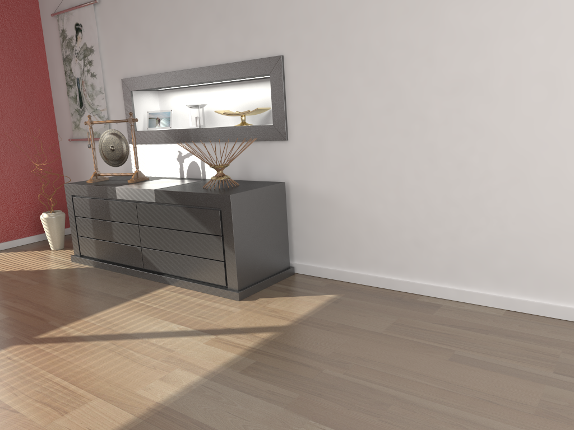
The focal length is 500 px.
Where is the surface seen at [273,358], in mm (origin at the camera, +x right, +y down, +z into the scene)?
(-56, 613, 2119)

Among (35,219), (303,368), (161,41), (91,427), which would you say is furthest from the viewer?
(35,219)

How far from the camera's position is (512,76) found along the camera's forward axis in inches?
89.8

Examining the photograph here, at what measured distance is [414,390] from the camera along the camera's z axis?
1.82 metres

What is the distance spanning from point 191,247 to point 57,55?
2630 mm

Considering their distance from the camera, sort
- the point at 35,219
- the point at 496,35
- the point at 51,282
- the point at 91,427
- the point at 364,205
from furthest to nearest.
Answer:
the point at 35,219, the point at 51,282, the point at 364,205, the point at 496,35, the point at 91,427

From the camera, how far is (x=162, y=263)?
319cm

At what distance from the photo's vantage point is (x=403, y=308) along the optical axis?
2.58 meters

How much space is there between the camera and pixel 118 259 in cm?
348

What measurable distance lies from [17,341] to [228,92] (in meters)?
2.14

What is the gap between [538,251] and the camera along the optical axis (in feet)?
7.73

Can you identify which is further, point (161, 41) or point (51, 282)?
point (161, 41)

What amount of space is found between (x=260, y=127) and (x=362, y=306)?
1317 millimetres

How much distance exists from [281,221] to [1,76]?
2939 mm

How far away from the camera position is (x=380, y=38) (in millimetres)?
2621

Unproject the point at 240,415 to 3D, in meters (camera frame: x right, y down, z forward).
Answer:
(-0.16, 0.70, 1.73)

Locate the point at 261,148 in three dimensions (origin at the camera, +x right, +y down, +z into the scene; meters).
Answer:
(-0.17, -0.43, 3.24)

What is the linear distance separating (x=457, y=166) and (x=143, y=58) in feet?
8.21

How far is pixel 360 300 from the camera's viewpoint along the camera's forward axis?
2.72 m

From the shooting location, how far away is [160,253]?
318cm

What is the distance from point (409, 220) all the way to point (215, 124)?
1.77 m

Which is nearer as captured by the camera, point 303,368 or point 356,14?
point 303,368

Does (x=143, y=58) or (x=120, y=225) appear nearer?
(x=120, y=225)
